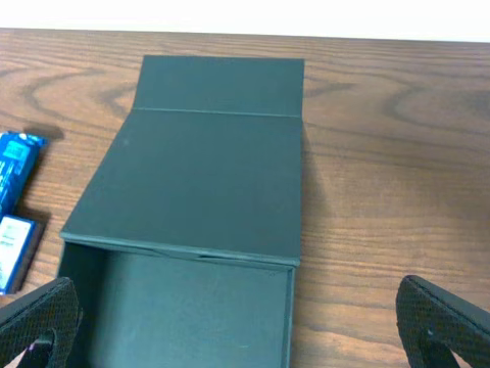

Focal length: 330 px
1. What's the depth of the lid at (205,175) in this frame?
13.0 inches.
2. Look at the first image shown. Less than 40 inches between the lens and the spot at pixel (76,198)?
Yes.
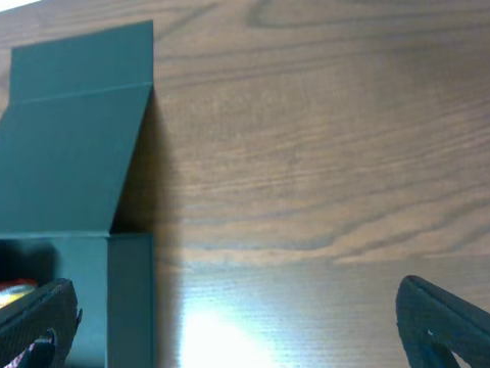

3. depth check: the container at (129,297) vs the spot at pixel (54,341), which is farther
The container at (129,297).
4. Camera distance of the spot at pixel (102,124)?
13.6 inches.
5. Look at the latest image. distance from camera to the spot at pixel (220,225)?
13.2 inches.
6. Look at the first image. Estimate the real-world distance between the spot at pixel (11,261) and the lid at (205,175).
8.6 inches.
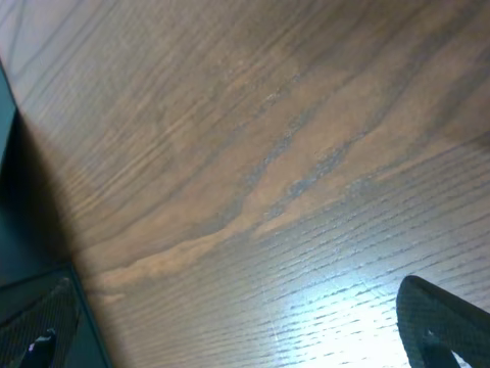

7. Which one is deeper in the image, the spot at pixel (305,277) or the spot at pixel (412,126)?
The spot at pixel (305,277).
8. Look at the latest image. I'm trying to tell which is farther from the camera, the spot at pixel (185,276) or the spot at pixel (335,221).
The spot at pixel (185,276).
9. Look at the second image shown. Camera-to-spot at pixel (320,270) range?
12.3 inches.
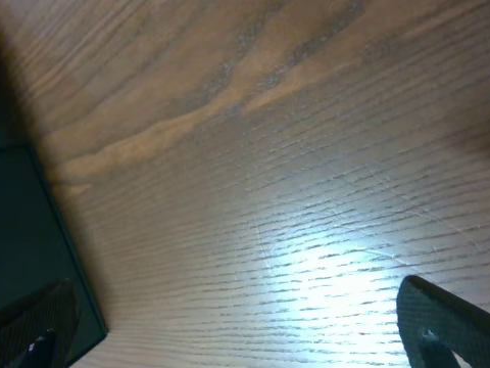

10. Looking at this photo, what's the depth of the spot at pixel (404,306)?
3.6 inches.
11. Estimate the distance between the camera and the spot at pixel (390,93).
5.3 inches.
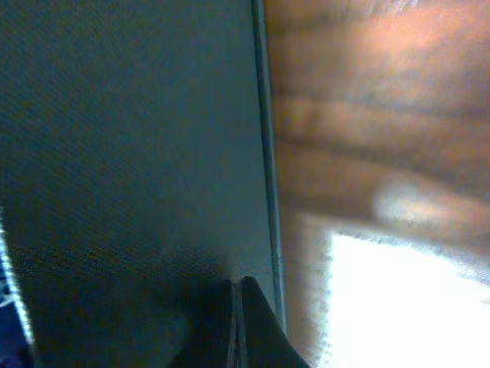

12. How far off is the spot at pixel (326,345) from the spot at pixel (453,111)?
3.5 inches.
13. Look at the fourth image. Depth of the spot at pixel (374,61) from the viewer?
5.3 inches.
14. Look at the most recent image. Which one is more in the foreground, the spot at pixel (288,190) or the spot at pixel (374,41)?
The spot at pixel (374,41).
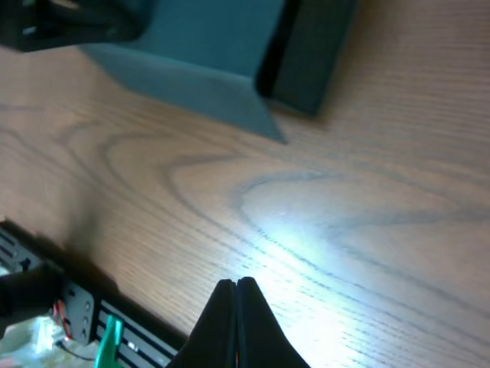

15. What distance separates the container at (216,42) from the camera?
7.9 inches.
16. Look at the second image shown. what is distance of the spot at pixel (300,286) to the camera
12.3 inches.
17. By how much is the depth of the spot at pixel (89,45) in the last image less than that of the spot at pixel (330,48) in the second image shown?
3.2 inches.
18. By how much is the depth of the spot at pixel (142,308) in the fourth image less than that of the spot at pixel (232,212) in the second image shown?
3.3 inches.
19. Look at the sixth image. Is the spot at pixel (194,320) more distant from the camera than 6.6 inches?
Yes.
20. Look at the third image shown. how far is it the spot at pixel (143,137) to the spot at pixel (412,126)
6.7 inches.
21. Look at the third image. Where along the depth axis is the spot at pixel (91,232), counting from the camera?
11.0 inches.
